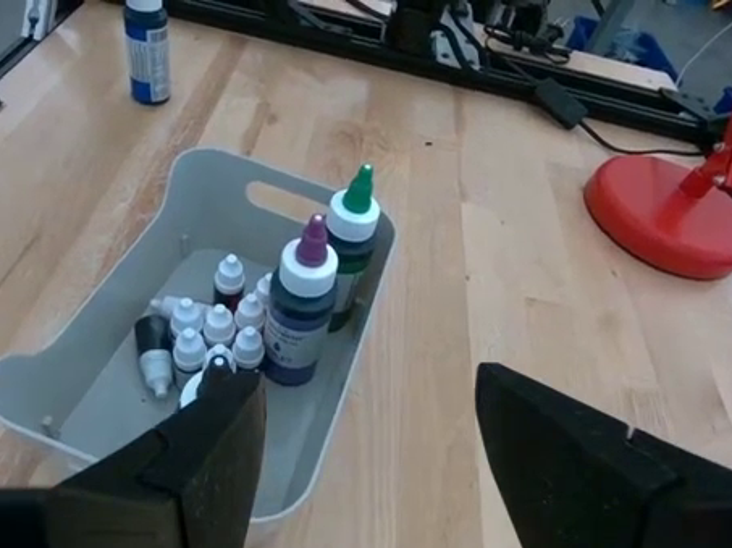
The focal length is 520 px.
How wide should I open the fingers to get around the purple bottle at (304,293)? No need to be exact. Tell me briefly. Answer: roughly 3cm
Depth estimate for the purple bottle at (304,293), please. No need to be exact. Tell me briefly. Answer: I'd say 25cm.
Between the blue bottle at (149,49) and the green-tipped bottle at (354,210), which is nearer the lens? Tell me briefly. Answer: the green-tipped bottle
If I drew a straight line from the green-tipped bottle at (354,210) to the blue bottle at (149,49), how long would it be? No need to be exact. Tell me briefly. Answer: It comes to 27cm.
